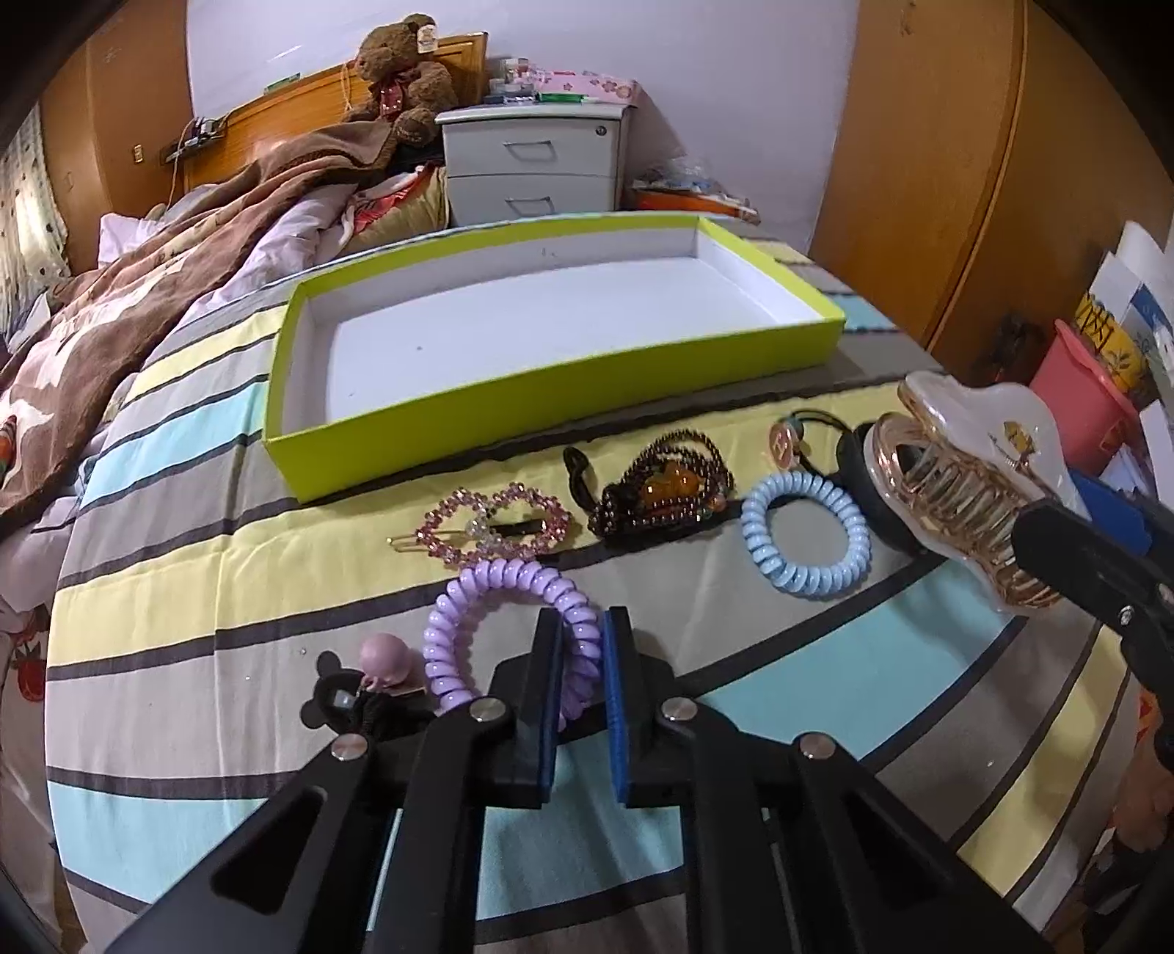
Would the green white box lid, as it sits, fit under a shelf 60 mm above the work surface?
Yep
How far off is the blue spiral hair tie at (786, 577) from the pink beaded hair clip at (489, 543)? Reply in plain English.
Somewhere around 97 mm.
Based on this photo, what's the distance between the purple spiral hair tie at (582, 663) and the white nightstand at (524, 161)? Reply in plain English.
Close to 1016 mm.
